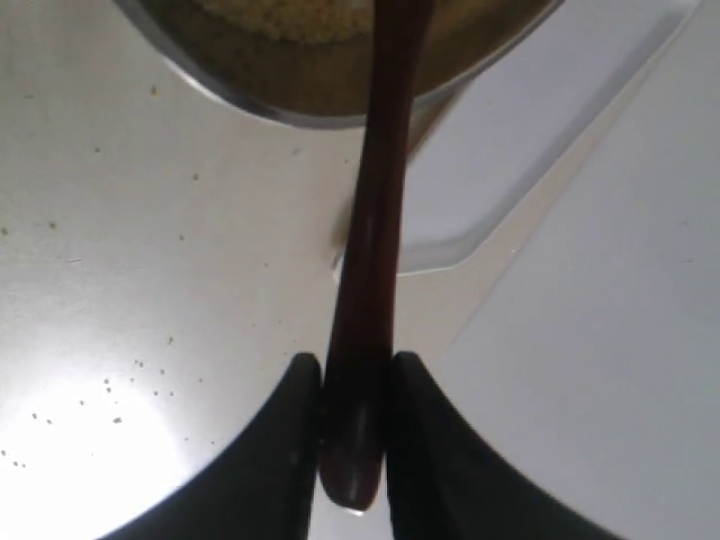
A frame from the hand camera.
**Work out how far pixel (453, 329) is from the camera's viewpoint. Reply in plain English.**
Looking through the camera, pixel (453, 329) is about 27.9 in away.

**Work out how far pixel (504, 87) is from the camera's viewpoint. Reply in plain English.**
Looking through the camera, pixel (504, 87) is about 11.8 in away.

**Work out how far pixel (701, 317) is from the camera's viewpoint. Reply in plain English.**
Looking through the camera, pixel (701, 317) is about 18.9 in away.

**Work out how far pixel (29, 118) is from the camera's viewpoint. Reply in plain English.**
Looking through the camera, pixel (29, 118) is about 5.8 in away.

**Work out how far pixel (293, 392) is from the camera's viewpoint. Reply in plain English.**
Looking through the camera, pixel (293, 392) is about 3.8 in away.

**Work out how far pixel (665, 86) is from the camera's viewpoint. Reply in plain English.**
Looking through the camera, pixel (665, 86) is about 17.6 in away.

